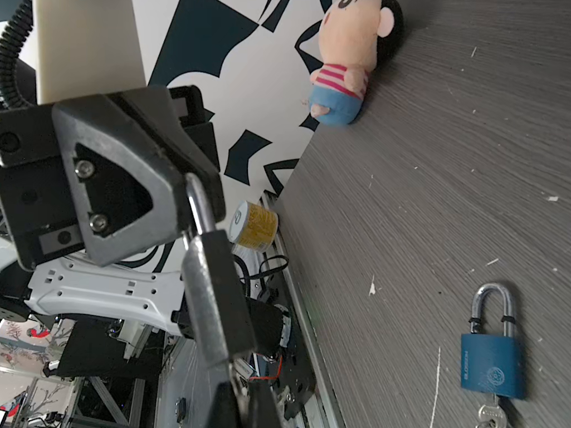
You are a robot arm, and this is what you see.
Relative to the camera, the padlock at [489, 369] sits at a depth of 9.7 in.
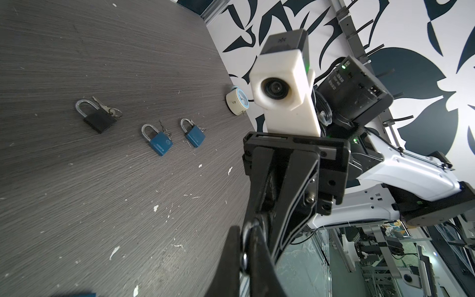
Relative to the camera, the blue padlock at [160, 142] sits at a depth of 13.0 in.
